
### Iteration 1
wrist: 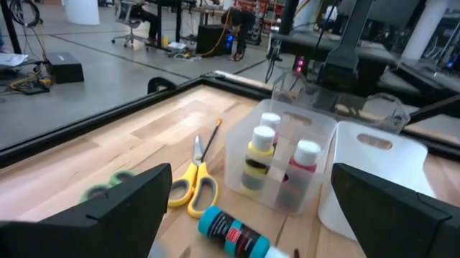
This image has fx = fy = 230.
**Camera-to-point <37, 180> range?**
0.31 m.

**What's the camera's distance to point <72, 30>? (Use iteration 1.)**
5.07 m.


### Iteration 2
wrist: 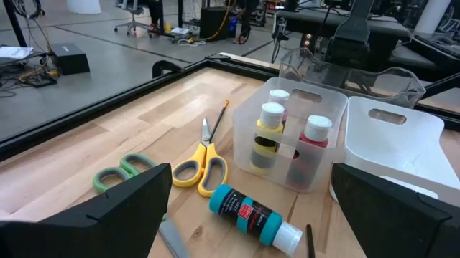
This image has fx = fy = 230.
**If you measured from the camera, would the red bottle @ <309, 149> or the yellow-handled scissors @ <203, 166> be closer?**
The red bottle.

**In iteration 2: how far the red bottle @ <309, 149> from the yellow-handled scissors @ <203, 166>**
0.15 m.

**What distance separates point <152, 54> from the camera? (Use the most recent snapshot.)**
3.83 m.


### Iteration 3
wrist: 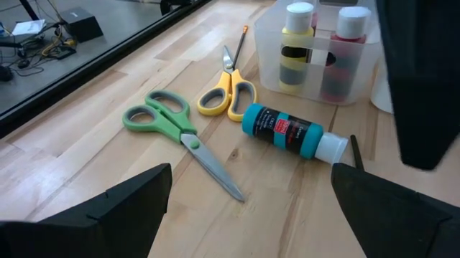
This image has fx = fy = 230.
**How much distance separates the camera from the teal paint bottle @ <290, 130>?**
0.22 m.

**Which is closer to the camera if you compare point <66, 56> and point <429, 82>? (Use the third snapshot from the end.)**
Point <429, 82>.

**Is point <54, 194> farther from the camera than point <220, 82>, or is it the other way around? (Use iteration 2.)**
Point <220, 82>.

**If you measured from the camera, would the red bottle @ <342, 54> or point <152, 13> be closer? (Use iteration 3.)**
The red bottle @ <342, 54>.

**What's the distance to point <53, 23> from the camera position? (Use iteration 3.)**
3.04 m.

